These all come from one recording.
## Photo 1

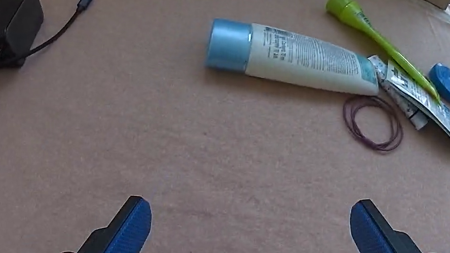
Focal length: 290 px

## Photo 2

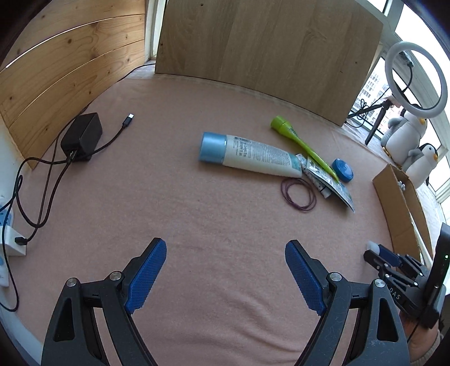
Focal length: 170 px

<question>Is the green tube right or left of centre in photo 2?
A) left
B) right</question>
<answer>B</answer>
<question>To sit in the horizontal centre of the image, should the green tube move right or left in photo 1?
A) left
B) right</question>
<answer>A</answer>
